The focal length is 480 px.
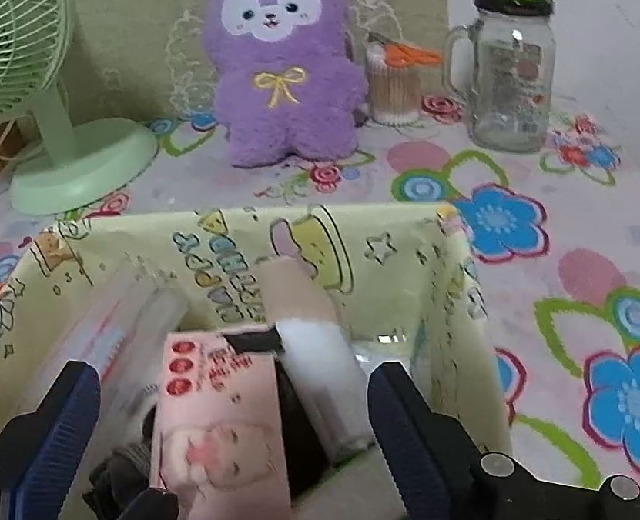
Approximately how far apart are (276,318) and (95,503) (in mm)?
95

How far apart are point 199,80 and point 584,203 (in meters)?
0.424

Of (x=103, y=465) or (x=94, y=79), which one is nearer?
(x=103, y=465)

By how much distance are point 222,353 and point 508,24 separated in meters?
0.343

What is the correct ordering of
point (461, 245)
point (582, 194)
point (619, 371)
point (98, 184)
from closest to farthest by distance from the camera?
point (461, 245), point (619, 371), point (582, 194), point (98, 184)

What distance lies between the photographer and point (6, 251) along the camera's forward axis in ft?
1.181

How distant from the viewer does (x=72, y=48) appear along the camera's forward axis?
1.544 ft

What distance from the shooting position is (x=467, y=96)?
0.406 meters

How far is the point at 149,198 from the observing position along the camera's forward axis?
15.78 inches

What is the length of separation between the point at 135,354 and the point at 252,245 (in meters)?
0.069

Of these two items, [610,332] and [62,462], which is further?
[610,332]

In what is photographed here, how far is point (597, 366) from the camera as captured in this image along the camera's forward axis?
0.236 m

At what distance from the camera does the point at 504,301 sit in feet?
0.918

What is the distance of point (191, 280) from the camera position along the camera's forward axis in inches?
8.60

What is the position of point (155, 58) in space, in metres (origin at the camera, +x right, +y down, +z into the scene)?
(-0.182, -0.234, 0.488)

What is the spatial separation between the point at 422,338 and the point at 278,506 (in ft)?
0.380

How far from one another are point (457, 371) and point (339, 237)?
7.8 centimetres

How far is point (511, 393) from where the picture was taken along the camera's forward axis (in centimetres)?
23.2

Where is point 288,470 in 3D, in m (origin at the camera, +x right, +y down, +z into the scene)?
(-0.008, 0.066, 0.138)

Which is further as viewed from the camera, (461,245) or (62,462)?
(461,245)

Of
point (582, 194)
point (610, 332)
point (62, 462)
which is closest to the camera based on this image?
point (62, 462)

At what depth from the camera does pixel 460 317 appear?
6.26 inches

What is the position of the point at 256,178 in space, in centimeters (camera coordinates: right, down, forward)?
(-5.5, -7.1, 40.8)
